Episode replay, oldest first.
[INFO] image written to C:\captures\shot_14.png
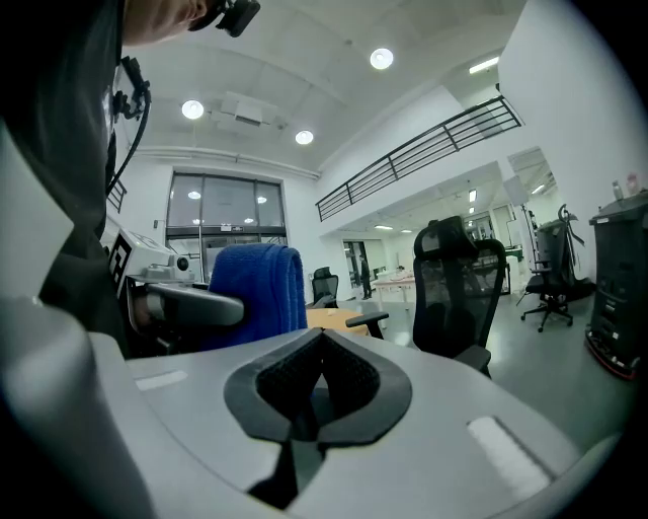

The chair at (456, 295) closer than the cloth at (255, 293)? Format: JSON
{"value": false}
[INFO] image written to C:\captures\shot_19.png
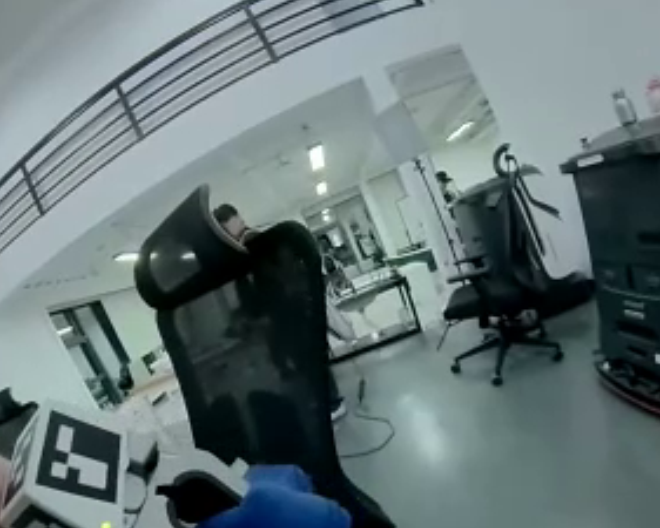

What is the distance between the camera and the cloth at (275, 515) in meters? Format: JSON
{"value_m": 0.19}
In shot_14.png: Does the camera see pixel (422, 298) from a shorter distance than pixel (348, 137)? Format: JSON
{"value": true}
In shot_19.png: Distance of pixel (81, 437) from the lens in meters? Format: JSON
{"value_m": 0.16}
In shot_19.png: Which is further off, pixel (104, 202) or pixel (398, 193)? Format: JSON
{"value": "pixel (398, 193)"}
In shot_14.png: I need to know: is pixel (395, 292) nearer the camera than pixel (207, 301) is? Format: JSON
{"value": false}
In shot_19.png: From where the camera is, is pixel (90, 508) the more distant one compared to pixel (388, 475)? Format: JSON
{"value": false}
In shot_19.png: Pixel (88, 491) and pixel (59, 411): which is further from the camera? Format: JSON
{"value": "pixel (59, 411)"}
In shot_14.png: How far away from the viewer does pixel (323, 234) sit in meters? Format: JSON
{"value_m": 5.43}
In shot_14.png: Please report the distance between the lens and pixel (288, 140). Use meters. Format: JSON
{"value_m": 4.09}
